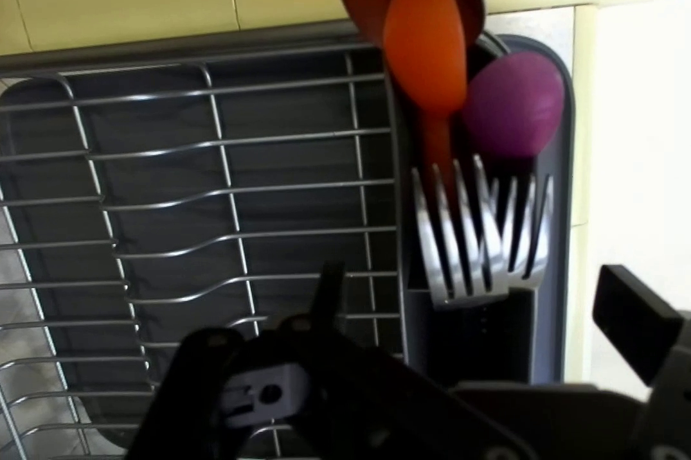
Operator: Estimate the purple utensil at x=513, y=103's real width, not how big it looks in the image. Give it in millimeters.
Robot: About 32 millimeters.
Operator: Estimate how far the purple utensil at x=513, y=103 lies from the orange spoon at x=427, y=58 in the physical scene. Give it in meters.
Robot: roughly 0.031 meters
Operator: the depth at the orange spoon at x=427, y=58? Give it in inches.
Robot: About 5.8 inches from the camera.
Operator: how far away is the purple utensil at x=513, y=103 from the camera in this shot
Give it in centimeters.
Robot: 15.0 centimeters from the camera.
